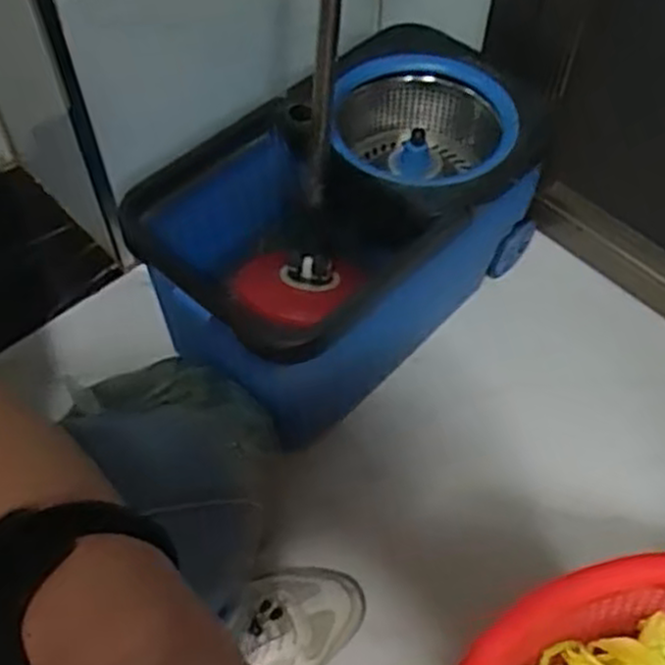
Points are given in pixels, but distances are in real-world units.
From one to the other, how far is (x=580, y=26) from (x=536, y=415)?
0.437m

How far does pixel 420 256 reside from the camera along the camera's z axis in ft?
2.427

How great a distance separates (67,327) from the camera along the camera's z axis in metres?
0.947

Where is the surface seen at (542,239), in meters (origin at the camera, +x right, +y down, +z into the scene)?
(0.279, -0.123, 1.025)

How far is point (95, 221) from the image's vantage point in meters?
1.062

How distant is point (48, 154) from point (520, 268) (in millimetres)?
605

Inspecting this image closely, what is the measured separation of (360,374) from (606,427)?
1.056 feet

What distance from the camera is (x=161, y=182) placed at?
772mm

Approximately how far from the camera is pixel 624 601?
385 mm

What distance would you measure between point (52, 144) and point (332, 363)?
1.525 feet

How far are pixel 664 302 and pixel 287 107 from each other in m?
0.540

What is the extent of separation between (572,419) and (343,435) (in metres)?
0.273

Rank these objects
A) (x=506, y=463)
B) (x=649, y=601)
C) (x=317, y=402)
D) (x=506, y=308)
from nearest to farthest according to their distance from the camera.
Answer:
1. (x=649, y=601)
2. (x=317, y=402)
3. (x=506, y=463)
4. (x=506, y=308)

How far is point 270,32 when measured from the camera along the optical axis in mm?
938

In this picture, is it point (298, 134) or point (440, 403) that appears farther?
point (440, 403)

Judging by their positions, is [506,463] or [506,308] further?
[506,308]

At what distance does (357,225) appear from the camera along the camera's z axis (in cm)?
93.5

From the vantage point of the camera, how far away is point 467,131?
93.2 cm

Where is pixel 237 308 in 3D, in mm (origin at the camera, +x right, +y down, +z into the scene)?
(-95, -25, 803)

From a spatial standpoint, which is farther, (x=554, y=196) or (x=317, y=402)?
(x=554, y=196)

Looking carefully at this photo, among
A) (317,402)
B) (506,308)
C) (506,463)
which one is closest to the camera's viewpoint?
(317,402)

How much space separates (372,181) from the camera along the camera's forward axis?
80.5cm

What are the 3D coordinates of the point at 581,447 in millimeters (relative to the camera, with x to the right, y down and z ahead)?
(292, 135, 912)
